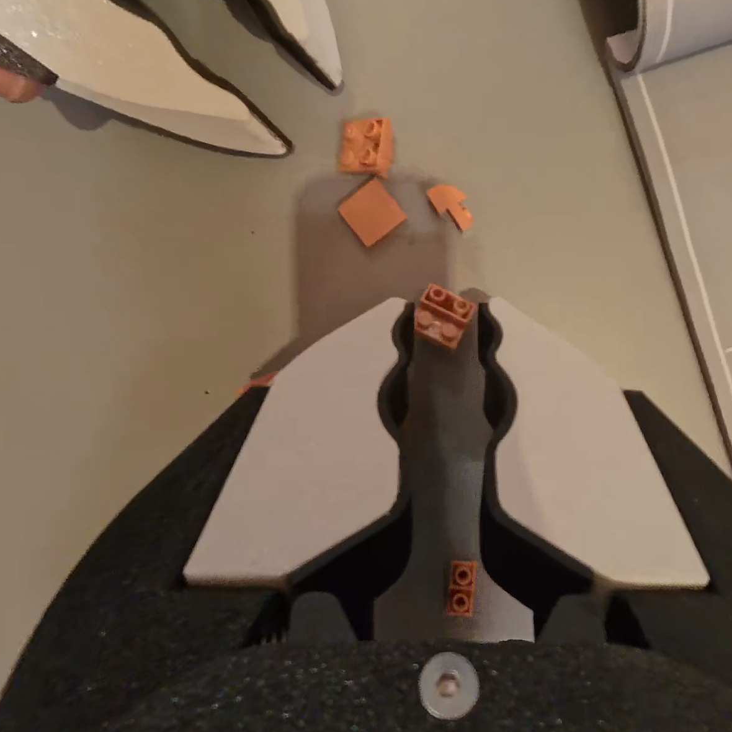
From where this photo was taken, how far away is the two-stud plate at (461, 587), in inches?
6.2 inches.

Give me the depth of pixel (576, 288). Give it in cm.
14.8 centimeters.

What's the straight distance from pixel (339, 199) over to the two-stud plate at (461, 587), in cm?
12.8 centimeters.

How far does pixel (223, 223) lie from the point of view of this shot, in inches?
6.6 inches.

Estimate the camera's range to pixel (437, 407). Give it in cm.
15.9 centimeters.

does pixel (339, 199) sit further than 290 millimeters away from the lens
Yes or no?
No.

